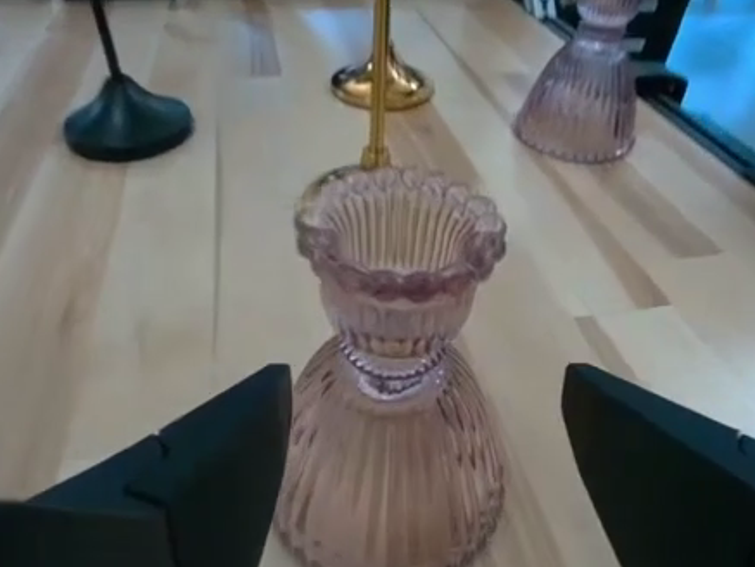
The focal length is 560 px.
* **camera-to-black holder located at (132,125) distance:** 0.300 m.
* **lateral gap from the gripper to the black holder located at (132,125):** 0.145 m left.
